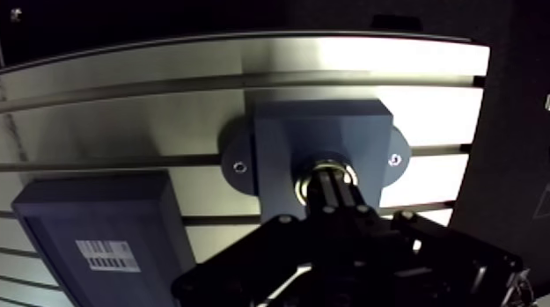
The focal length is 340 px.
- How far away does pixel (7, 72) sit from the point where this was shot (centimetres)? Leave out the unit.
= 17.3
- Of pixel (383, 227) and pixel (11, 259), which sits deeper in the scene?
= pixel (11, 259)
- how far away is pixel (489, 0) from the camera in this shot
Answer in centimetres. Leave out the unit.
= 101.1
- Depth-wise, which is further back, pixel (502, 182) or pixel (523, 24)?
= pixel (502, 182)
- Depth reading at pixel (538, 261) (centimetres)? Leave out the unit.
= 181.8
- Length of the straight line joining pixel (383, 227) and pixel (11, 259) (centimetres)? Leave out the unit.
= 35.9
